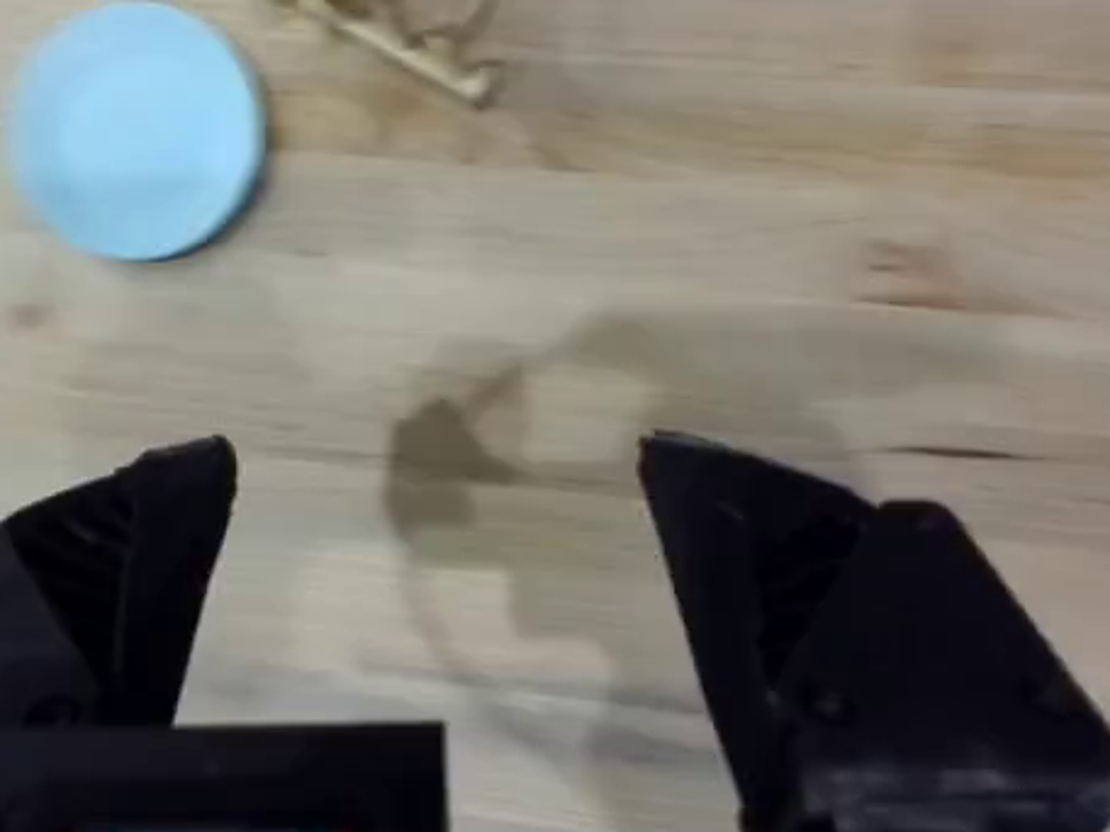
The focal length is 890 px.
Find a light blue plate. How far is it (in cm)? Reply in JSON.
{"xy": [137, 113], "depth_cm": 39.8}
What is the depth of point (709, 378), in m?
0.373
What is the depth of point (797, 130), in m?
0.370
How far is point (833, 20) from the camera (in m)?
0.368
